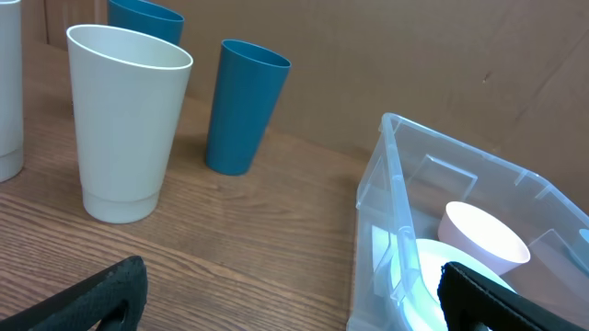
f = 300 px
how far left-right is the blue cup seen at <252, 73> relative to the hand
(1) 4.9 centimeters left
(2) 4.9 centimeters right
(1) 4.9 centimeters left
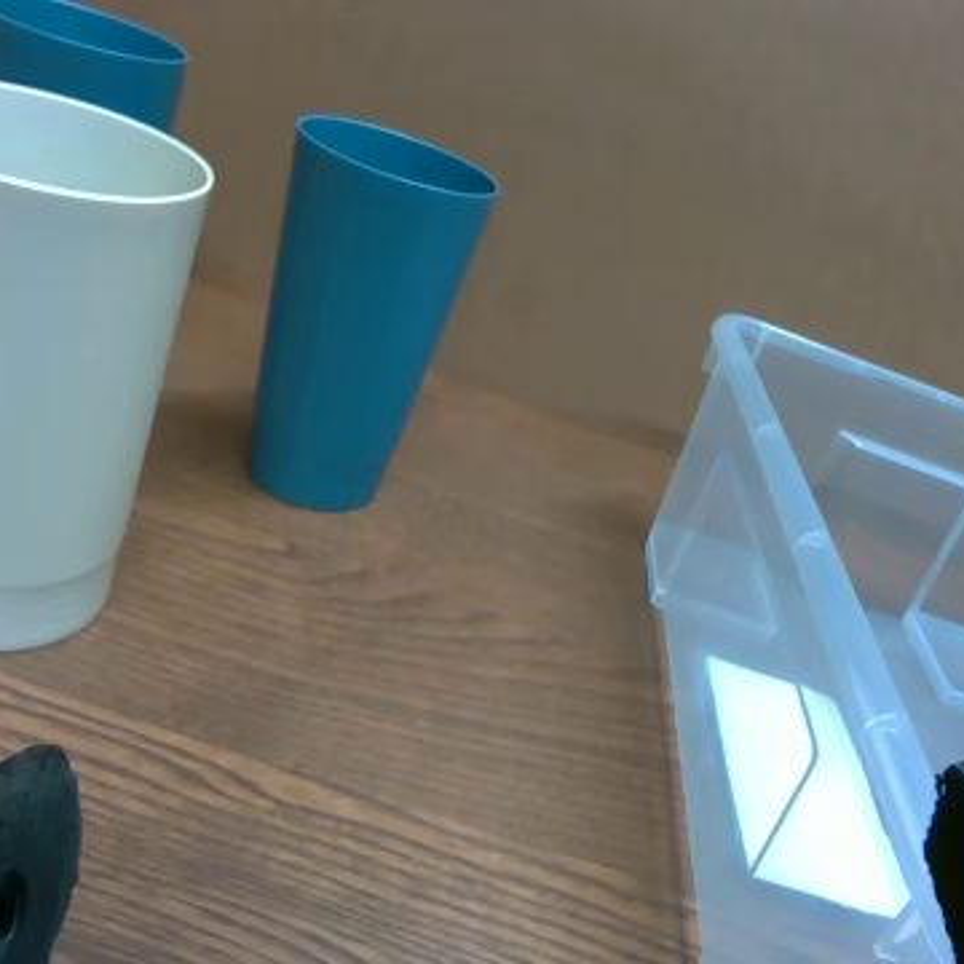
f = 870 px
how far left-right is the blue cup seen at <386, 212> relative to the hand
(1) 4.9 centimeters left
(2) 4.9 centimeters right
(1) 4.9 centimeters left
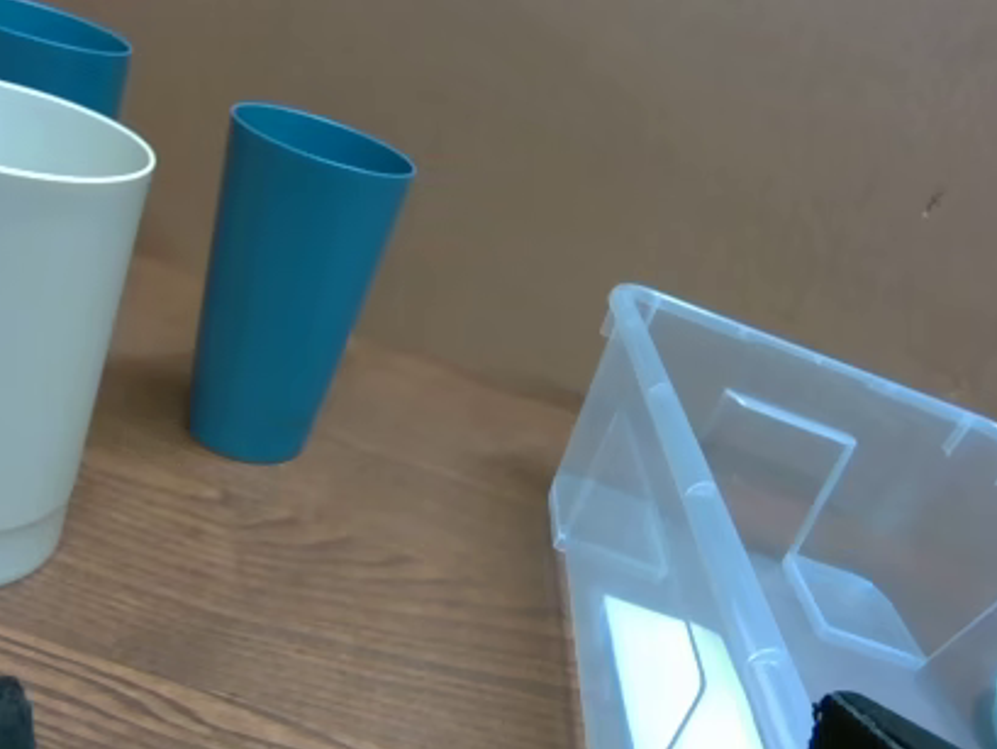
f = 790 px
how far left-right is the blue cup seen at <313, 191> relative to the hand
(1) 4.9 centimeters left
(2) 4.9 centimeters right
(1) 4.9 centimeters left
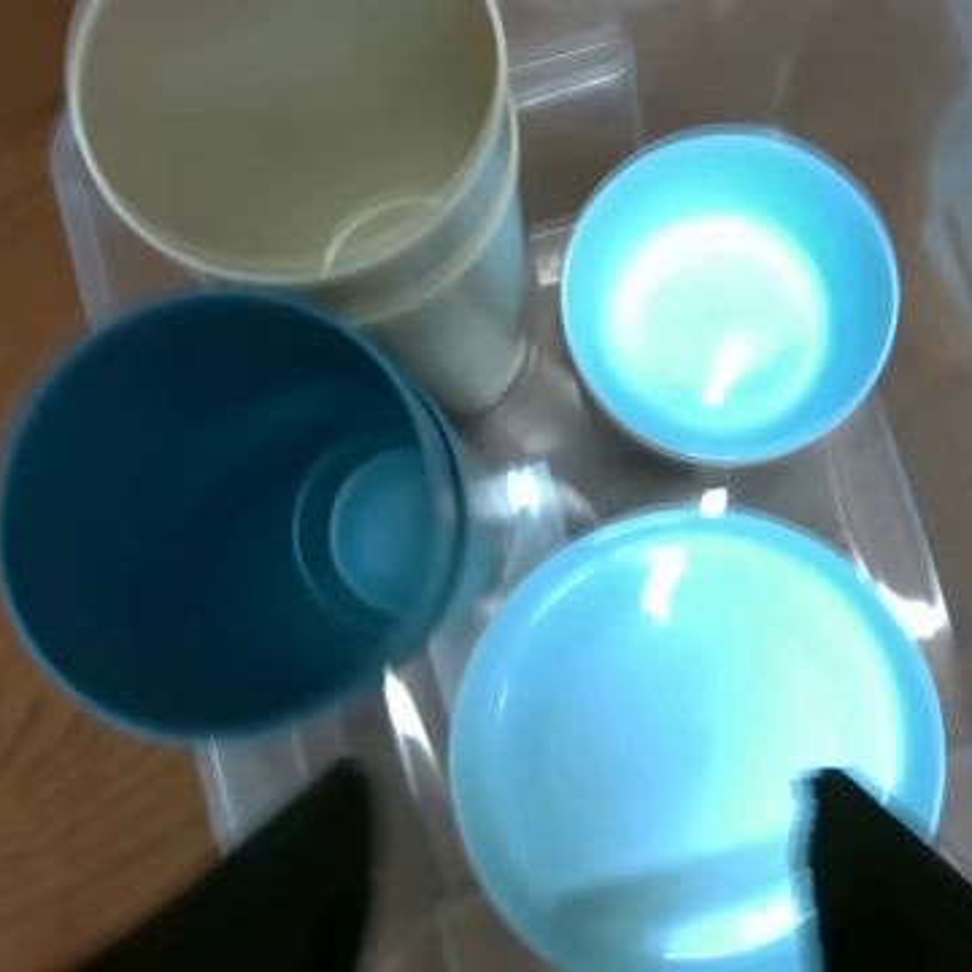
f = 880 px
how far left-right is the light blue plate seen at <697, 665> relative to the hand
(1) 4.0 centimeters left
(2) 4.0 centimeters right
(2) 4.0 centimeters right
